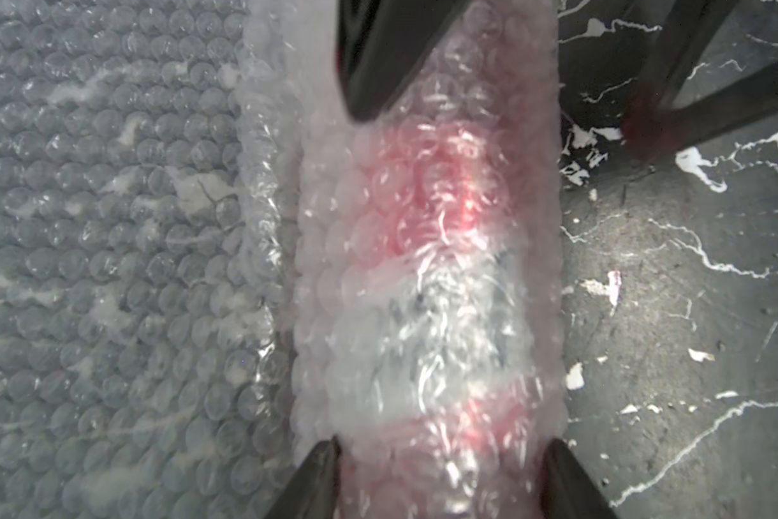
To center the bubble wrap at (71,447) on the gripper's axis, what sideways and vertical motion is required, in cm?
Move 12.1 cm to the left and 3.6 cm down.
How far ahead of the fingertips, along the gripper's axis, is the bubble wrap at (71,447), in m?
Roughly 0.031 m ahead of the tips.
